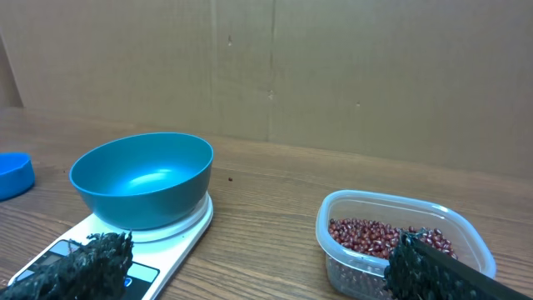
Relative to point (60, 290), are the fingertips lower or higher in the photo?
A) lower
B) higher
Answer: B
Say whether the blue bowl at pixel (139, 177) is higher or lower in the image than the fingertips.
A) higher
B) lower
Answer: A
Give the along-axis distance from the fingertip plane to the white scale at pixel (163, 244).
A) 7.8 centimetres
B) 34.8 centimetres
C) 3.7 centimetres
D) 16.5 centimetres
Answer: D
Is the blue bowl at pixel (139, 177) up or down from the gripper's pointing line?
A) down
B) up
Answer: A
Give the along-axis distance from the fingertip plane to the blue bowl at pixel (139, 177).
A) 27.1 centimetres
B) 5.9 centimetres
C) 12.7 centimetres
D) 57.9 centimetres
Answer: A
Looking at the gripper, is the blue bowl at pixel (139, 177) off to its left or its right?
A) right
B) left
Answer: B
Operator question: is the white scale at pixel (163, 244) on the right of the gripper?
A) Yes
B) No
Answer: B
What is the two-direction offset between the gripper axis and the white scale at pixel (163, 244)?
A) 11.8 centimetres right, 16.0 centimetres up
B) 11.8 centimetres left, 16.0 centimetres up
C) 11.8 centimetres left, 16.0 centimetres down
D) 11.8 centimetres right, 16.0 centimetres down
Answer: C
